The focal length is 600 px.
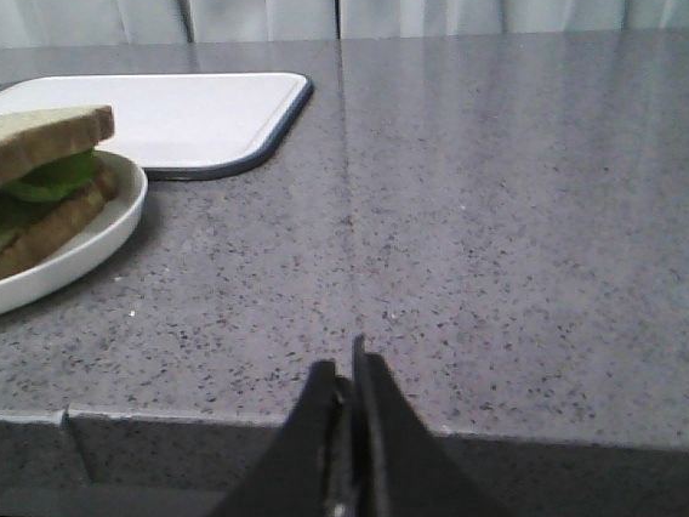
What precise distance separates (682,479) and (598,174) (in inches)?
8.39

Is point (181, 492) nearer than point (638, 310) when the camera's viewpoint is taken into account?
Yes

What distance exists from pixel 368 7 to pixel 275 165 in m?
0.415

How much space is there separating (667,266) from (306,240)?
0.565 feet

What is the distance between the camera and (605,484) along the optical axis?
0.659ft

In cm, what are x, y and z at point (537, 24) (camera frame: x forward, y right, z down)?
(72.1, 23.4, -28.2)

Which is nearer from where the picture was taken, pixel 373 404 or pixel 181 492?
pixel 373 404

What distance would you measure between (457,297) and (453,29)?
55.8 centimetres

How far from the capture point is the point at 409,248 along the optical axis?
30.2 cm

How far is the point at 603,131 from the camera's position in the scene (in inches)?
16.78

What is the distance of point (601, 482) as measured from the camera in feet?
0.658

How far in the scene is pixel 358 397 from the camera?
0.097 m

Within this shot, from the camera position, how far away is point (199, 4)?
2.462ft

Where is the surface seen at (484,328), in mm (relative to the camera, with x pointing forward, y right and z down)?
(246, 57, 28)

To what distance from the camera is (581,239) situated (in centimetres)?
30.0

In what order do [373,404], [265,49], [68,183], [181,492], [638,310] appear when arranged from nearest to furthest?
[373,404]
[181,492]
[638,310]
[68,183]
[265,49]

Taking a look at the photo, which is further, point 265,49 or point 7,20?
point 7,20

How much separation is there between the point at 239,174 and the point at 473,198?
155mm

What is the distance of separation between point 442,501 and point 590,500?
0.531 feet

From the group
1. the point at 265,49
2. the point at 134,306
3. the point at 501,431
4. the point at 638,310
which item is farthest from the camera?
the point at 265,49

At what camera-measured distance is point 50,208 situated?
1.010ft

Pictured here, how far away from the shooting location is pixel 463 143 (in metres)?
0.420

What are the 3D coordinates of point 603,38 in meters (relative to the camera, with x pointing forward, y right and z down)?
(0.670, 0.290, -0.246)
